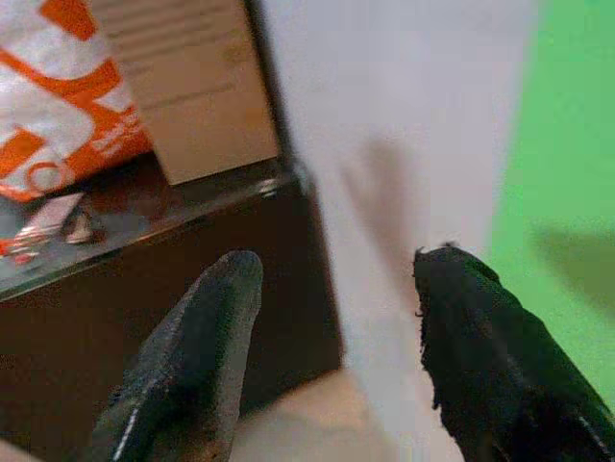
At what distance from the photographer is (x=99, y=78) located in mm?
560

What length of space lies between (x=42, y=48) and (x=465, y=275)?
25.11 inches

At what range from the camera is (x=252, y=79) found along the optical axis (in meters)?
0.512

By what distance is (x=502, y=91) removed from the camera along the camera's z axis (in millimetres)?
189

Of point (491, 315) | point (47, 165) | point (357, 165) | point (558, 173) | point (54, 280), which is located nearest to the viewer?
point (491, 315)

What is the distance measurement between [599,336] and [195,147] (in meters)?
0.493

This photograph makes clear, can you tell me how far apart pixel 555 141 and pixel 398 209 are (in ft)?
0.613

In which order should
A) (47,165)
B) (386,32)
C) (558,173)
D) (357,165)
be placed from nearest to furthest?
(558,173), (386,32), (357,165), (47,165)

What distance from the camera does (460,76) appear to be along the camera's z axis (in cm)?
21.2

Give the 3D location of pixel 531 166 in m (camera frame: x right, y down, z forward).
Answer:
(0.109, -0.030, 0.187)

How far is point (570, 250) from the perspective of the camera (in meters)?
0.181

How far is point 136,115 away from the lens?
603 millimetres

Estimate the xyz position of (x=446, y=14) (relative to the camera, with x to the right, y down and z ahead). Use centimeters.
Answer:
(7.4, -11.3, 20.5)

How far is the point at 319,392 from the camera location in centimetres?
84.5

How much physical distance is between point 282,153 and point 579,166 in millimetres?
459

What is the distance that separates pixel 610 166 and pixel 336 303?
0.622 metres

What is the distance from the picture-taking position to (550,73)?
162 mm

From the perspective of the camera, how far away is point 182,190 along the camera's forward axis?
56.8 centimetres

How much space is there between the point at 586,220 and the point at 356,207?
0.293 m

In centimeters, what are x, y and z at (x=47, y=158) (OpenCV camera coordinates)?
(-39.2, -10.5, 58.9)

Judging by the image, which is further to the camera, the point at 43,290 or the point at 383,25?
the point at 43,290

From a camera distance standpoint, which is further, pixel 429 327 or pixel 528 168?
pixel 528 168
